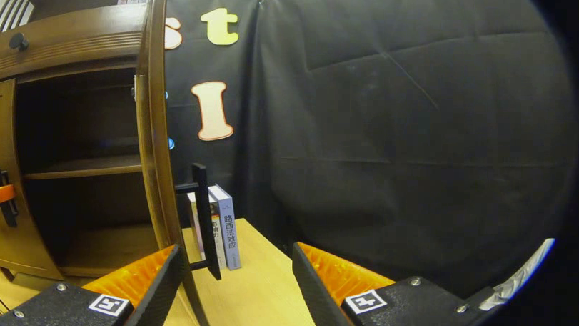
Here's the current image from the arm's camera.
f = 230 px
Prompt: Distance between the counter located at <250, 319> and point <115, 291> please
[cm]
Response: about 44 cm

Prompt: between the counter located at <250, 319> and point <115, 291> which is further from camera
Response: the counter located at <250, 319>

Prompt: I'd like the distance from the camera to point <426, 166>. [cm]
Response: about 53 cm

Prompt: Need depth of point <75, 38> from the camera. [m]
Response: about 0.22 m

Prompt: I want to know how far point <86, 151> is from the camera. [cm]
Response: about 49 cm

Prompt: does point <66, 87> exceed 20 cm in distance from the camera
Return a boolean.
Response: true

